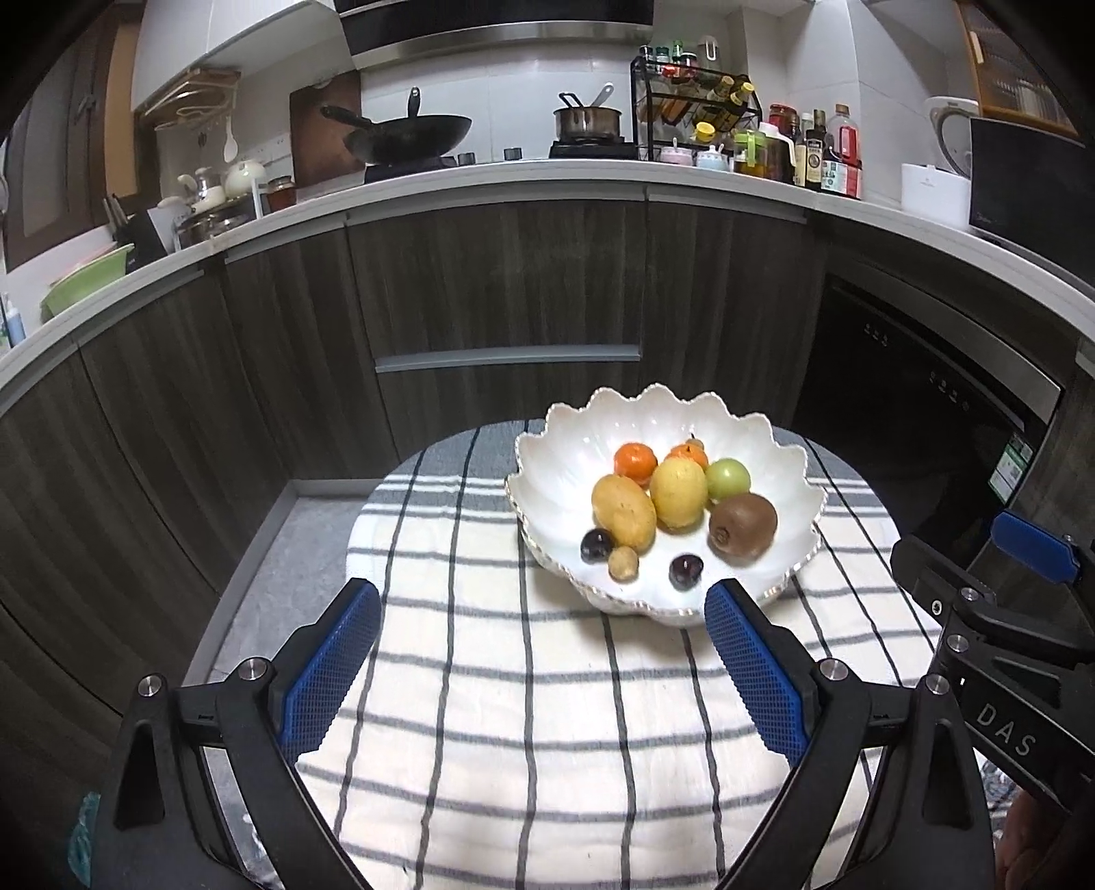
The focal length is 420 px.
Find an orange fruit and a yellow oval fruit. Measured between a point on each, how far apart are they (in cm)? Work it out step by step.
Orange fruit: at (636, 461), depth: about 40.0 cm
Yellow oval fruit: at (678, 483), depth: about 34.7 cm
Offset across the image: about 3.2 cm
Depth offset = 40.0 - 34.7 = 5.3 cm
Distance = sqrt(offset across the image^2 + depth offset^2) = sqrt(3.2^2 + 5.3^2) = 6.2 cm
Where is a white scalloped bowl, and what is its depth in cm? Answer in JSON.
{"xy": [560, 465], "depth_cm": 41.4}
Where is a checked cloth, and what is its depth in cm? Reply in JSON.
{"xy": [514, 736], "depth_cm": 23.6}
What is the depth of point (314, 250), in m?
0.694
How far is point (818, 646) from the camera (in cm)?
26.4
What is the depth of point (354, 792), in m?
0.194
